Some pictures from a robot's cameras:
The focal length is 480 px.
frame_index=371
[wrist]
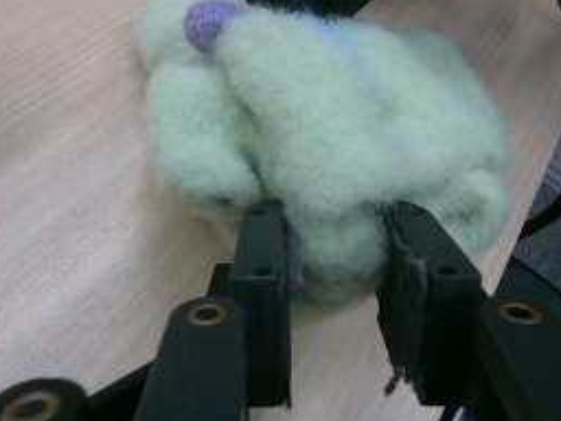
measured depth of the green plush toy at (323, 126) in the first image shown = 10.4 centimetres
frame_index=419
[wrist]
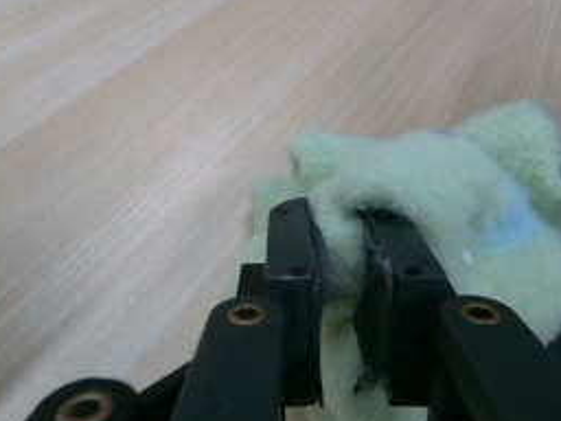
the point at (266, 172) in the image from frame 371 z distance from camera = 10.5 centimetres
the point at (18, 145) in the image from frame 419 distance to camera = 15.9 centimetres
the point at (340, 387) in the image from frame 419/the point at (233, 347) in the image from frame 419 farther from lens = The point at (340, 387) in the image from frame 419
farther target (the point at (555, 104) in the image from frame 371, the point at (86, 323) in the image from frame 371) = The point at (555, 104) in the image from frame 371
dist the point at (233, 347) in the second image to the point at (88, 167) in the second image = 11.8 centimetres
